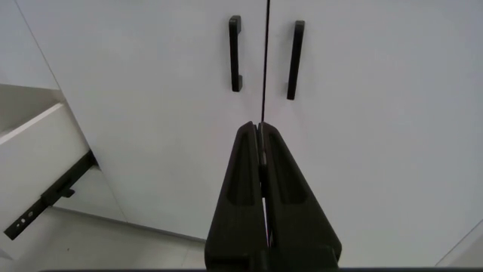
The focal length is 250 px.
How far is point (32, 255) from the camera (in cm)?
75.8
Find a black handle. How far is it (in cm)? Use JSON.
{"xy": [235, 20], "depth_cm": 29.3}
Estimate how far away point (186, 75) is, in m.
0.38
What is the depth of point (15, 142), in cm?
42.2
